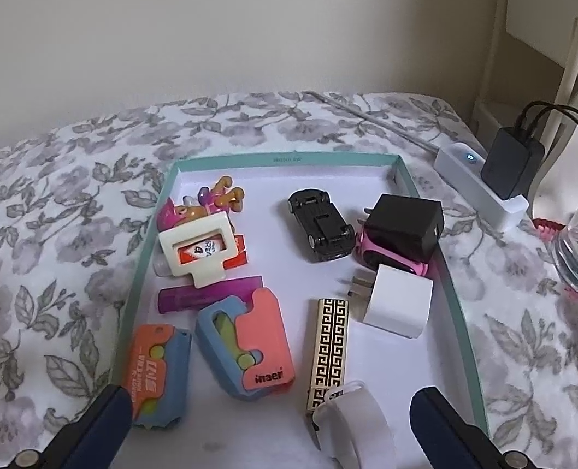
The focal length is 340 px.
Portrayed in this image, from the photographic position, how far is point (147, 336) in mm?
199

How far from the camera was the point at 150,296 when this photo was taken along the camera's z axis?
0.240 metres

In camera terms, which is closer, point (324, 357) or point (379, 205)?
point (324, 357)

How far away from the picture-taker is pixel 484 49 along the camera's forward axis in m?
0.453

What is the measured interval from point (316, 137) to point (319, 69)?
0.178m

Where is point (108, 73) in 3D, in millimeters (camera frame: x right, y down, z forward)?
(-292, -286, 462)

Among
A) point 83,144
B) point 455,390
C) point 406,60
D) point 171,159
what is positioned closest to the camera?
point 455,390

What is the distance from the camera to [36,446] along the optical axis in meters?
0.156

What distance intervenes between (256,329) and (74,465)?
6.12 inches

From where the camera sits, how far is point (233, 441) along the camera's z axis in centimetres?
17.2

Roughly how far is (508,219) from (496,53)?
368 millimetres

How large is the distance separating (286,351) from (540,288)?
0.246 meters

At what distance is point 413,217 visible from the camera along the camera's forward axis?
23.1 cm

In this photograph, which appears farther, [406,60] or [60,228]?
[406,60]

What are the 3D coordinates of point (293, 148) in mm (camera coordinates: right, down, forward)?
(6, -100, 383)

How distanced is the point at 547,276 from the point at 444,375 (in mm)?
169

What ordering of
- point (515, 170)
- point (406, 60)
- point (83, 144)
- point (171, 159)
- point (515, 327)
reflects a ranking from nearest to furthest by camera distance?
point (515, 327) → point (515, 170) → point (171, 159) → point (83, 144) → point (406, 60)

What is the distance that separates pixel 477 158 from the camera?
13.16 inches

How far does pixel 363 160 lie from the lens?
33.0 cm

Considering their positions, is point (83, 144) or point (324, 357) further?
point (83, 144)

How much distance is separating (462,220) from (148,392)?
0.309 metres

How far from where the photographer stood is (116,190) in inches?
13.61

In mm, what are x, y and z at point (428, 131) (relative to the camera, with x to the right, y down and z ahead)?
(193, -149, 426)
